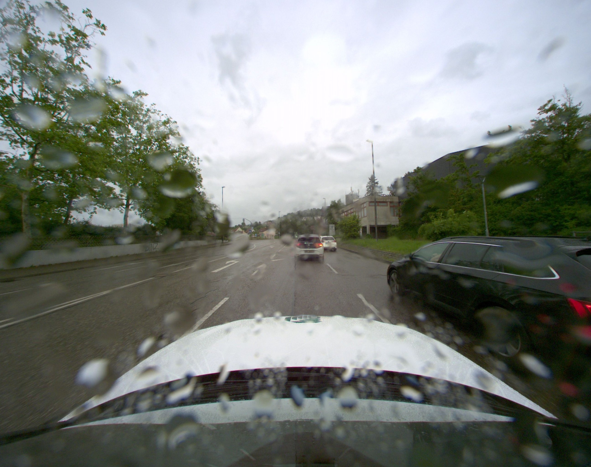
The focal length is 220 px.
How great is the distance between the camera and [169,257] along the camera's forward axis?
17.3 m

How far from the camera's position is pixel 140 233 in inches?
950

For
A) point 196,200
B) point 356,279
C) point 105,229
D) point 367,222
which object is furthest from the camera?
point 367,222

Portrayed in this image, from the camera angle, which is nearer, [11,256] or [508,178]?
[11,256]

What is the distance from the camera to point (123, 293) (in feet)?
19.6

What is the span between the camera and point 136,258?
648 inches

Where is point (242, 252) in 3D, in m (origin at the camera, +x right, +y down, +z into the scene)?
(-5.01, 1.80, 19.30)

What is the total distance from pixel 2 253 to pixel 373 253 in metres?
20.0

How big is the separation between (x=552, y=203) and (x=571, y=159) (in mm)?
3837

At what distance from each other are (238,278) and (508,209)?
67.2 ft

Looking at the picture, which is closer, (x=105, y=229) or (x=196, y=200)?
(x=105, y=229)

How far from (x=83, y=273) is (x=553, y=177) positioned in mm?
32186

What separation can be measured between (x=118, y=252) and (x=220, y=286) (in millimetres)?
16061

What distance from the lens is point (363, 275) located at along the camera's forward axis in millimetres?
8081

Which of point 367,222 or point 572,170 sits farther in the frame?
point 367,222

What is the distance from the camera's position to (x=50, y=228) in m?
20.0

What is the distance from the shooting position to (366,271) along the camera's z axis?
29.7ft

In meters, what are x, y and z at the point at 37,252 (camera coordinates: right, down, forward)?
(-14.44, 1.12, 12.18)

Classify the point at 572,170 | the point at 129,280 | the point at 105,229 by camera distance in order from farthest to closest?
1. the point at 105,229
2. the point at 572,170
3. the point at 129,280

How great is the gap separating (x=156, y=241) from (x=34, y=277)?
512 inches

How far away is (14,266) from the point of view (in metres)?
11.2

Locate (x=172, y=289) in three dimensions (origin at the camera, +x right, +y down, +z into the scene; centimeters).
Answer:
(-371, 163, 643)

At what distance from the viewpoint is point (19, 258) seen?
11415 millimetres
